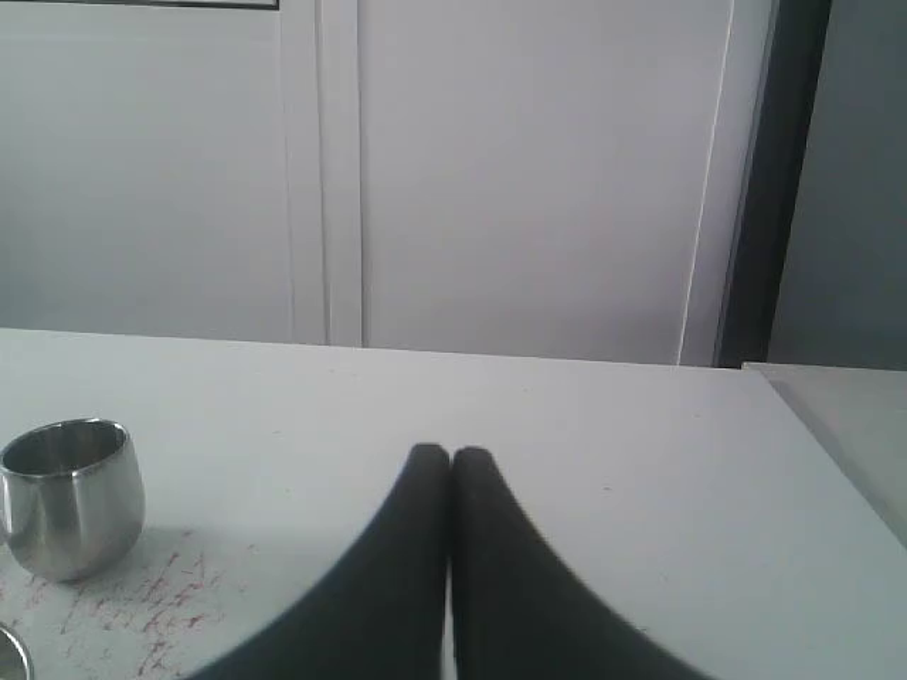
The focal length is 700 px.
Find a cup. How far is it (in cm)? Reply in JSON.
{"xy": [71, 496], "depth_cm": 39.0}
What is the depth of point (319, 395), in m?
0.678
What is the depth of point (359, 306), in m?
1.211
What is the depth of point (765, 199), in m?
1.086
